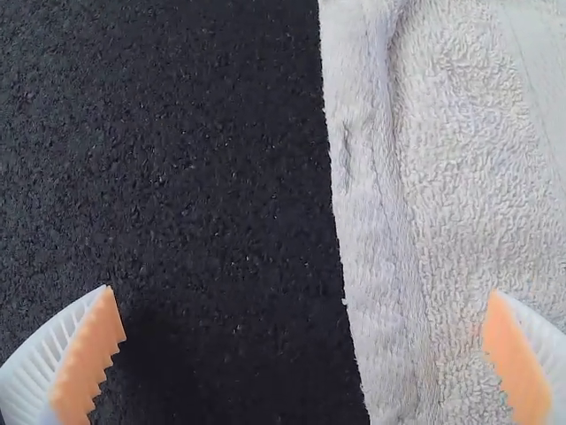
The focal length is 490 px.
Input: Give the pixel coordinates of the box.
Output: Box not visible.
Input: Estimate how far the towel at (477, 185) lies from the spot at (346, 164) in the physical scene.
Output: 0.034 m.
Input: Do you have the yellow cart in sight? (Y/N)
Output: N.
